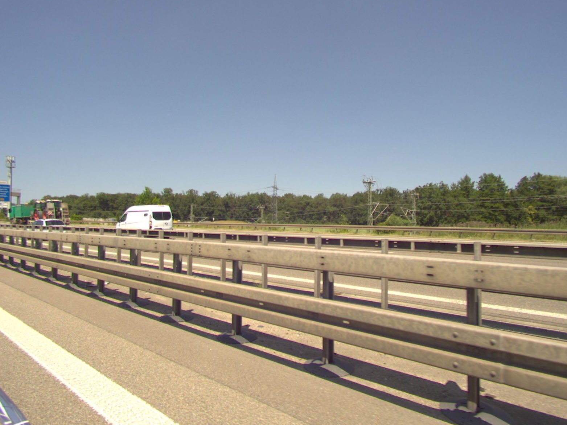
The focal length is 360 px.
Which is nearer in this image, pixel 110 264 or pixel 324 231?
pixel 110 264

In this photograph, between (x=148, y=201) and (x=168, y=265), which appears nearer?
(x=168, y=265)

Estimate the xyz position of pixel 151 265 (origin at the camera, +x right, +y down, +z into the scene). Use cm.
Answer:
(-443, 172, 1211)

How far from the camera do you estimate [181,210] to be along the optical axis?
22530 mm

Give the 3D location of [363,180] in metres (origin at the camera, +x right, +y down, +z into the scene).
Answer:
(12.81, -5.07, 58.11)

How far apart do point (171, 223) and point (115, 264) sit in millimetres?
10381

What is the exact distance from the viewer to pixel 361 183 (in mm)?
57979

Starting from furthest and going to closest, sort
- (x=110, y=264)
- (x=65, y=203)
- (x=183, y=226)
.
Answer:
1. (x=65, y=203)
2. (x=183, y=226)
3. (x=110, y=264)

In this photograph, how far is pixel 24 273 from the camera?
9869mm

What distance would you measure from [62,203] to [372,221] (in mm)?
43917

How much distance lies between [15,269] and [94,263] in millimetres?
2226

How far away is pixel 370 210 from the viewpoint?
2259 inches

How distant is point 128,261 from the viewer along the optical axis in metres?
13.2

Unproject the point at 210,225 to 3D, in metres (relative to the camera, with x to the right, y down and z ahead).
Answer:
(-8.46, 1.48, 42.07)

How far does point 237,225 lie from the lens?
3924 cm

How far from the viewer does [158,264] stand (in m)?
12.4

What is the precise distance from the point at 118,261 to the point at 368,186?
4889 cm

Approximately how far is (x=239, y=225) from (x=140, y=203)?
29.6m

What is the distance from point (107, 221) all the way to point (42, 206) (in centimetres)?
1182

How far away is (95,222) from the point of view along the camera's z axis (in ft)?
237

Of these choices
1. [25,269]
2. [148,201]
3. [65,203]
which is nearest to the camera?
[25,269]

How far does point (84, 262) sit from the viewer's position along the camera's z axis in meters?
12.8

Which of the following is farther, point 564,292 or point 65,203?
point 65,203
